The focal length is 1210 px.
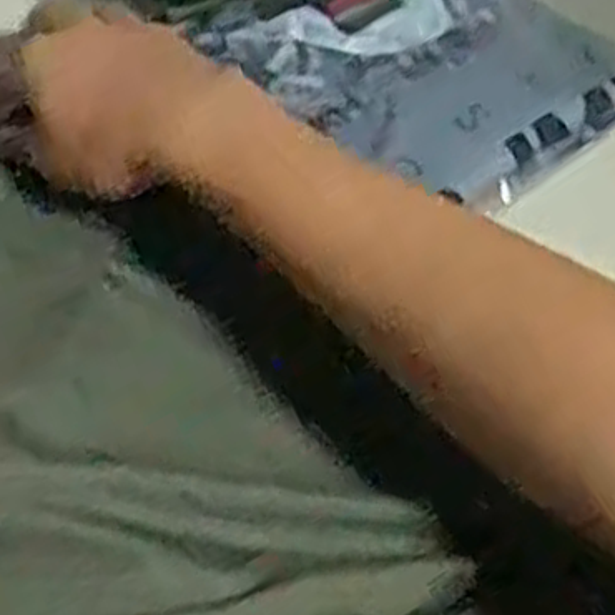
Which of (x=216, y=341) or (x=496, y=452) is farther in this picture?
(x=216, y=341)

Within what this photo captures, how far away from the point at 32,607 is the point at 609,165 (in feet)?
1.520

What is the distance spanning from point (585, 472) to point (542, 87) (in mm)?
263

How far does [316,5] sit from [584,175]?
0.763ft

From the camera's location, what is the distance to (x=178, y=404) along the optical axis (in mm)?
485

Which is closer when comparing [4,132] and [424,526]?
[424,526]

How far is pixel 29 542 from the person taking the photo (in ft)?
1.441

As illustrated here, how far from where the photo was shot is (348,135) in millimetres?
584

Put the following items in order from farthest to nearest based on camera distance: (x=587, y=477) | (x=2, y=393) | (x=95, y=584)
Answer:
(x=2, y=393), (x=95, y=584), (x=587, y=477)

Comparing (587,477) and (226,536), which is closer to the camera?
(587,477)

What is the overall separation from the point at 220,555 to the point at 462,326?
0.125 metres

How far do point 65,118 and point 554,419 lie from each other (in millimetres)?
246

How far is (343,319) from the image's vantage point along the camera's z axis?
451 mm

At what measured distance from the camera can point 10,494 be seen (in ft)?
1.470

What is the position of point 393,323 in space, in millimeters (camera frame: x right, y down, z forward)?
(30, 6, 428)

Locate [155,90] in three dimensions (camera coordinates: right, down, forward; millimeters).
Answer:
(-62, -88, 493)

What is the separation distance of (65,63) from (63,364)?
0.129 meters

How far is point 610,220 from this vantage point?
76.0cm

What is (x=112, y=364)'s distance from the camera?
0.494 meters

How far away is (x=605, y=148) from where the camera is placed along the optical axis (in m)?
0.739

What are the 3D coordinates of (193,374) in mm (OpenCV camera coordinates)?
(-47, 28, 498)

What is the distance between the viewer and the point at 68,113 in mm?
509

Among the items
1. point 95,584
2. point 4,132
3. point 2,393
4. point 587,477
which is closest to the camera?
point 587,477
